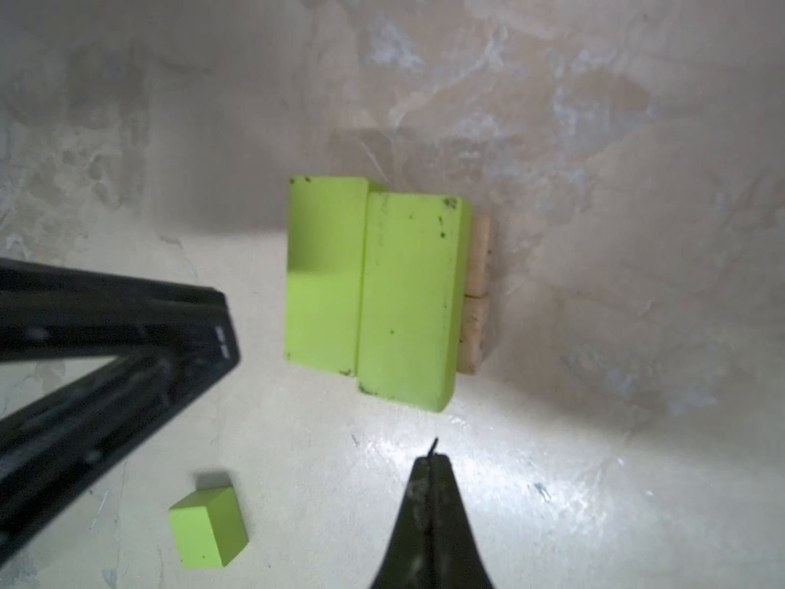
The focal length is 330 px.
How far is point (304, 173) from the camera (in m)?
0.14
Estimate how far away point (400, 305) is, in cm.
10.1
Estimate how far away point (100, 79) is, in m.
0.18
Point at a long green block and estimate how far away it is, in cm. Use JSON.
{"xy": [326, 201], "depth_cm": 10.7}
